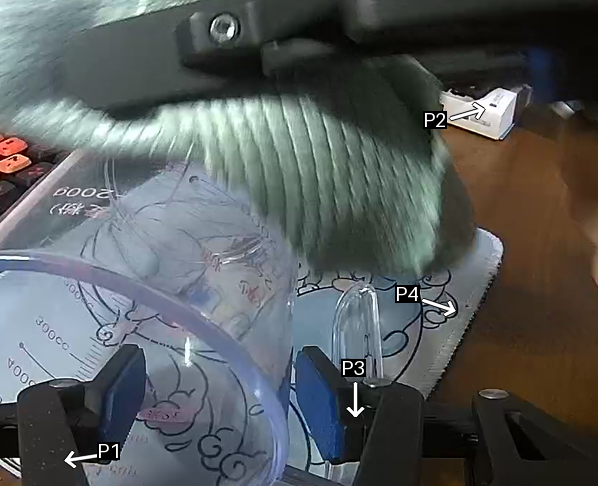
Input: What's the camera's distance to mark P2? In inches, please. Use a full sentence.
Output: The photo places mark P2 at a depth of 13.8 inches.
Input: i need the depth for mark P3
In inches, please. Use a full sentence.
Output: In camera coordinates, mark P3 has a depth of 3.9 inches.
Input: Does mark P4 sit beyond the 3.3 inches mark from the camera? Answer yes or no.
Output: yes
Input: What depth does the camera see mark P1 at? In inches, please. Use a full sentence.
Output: Relative to the camera, mark P1 sits at a depth of 2.7 inches.
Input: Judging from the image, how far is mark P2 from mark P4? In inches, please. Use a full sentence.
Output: The direct distance between mark P2 and mark P4 works out to 7.8 inches.
